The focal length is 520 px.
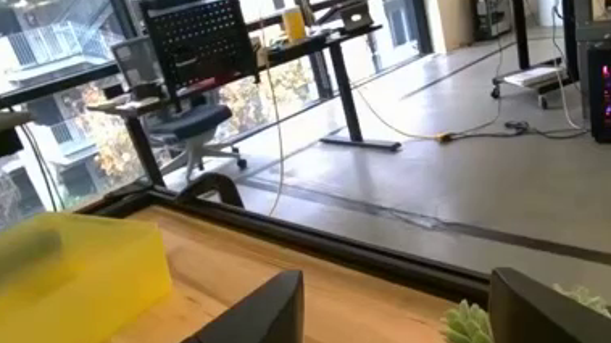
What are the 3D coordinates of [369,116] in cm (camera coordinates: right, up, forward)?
(40.5, 33.7, 324.7)

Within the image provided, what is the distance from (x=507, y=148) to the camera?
247.4 centimetres

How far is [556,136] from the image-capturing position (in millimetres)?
2469

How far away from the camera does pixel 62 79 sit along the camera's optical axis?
9.368ft

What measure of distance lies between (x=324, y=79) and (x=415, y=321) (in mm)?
3337

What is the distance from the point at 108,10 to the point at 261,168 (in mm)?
1179

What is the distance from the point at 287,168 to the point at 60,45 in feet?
4.380

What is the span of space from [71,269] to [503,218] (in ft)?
5.335

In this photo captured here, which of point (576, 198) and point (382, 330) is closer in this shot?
point (382, 330)

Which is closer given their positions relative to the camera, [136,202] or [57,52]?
[136,202]

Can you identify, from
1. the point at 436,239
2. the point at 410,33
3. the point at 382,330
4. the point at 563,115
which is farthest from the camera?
the point at 410,33

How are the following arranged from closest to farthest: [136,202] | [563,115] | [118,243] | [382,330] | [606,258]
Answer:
[382,330]
[118,243]
[136,202]
[606,258]
[563,115]

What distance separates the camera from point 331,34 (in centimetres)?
221.7

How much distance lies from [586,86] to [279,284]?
270.5cm

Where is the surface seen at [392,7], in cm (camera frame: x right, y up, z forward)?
(66.7, 124.3, 399.1)

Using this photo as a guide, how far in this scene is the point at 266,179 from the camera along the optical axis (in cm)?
274.7

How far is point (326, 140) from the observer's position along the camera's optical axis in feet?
10.180

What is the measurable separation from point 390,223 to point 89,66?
6.190 feet

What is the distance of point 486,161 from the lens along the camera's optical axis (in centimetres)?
239.5

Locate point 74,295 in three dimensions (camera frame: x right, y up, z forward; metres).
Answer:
(-0.200, -0.109, 0.464)

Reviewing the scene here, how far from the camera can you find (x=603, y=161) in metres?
2.123

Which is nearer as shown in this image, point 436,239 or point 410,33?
point 436,239

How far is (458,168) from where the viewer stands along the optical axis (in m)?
2.403
